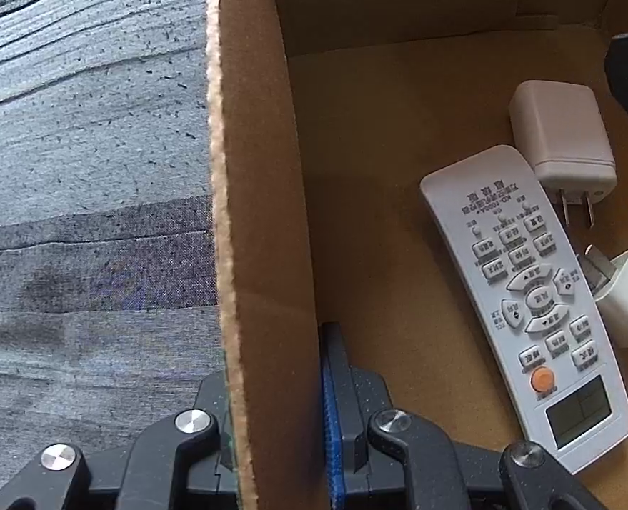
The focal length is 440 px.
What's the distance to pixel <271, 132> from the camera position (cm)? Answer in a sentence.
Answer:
That's 10.3 cm.
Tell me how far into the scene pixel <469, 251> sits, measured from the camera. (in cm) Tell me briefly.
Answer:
Approximately 15.4 cm.
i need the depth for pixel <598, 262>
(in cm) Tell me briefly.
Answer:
Roughly 14.9 cm from the viewpoint.
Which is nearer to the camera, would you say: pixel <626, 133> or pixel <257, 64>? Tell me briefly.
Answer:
Pixel <257, 64>, it seems.
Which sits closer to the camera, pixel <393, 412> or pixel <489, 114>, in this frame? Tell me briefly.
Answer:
Pixel <393, 412>.
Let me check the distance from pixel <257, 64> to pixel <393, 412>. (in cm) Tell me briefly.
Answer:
Roughly 8.9 cm in a straight line.
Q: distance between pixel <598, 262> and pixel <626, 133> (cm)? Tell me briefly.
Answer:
Approximately 9.1 cm.
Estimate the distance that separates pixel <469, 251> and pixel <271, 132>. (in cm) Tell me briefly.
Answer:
Around 8.9 cm, point to point.
